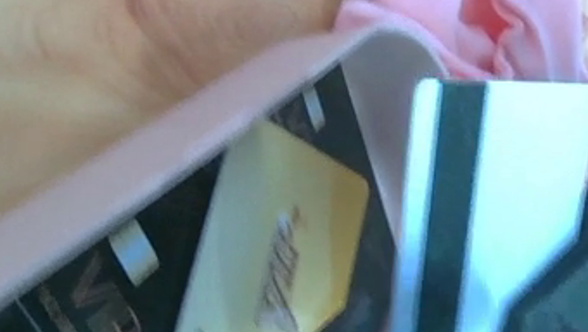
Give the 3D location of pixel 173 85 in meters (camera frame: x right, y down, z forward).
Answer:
(-0.030, -0.021, 0.214)

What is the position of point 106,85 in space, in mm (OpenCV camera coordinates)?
(-44, -19, 199)

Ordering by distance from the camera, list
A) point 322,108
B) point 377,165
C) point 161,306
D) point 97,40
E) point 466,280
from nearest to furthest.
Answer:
point 466,280 → point 161,306 → point 97,40 → point 322,108 → point 377,165

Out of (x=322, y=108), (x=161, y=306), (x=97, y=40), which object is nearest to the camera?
(x=161, y=306)

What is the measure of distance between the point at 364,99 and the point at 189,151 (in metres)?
0.094

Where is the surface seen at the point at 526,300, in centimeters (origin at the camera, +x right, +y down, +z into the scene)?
(5.1, 3.0, 15.8)

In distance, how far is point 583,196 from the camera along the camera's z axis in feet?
0.582

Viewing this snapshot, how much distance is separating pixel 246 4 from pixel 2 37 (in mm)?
75

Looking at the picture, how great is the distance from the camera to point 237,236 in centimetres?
18.9

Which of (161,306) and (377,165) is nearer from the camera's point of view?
(161,306)

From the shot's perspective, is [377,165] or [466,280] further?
[377,165]

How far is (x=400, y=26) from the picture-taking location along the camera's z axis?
0.229 metres

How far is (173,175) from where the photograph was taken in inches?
6.45

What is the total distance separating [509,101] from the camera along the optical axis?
0.144 meters

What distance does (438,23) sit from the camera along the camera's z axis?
26.0cm

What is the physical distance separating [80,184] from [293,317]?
64 millimetres

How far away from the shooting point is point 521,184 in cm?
15.3

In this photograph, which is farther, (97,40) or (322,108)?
(322,108)

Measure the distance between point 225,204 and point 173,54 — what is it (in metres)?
0.050

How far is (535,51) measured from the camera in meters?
0.285

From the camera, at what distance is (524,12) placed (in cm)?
28.5

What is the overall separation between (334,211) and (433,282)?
7.2 centimetres
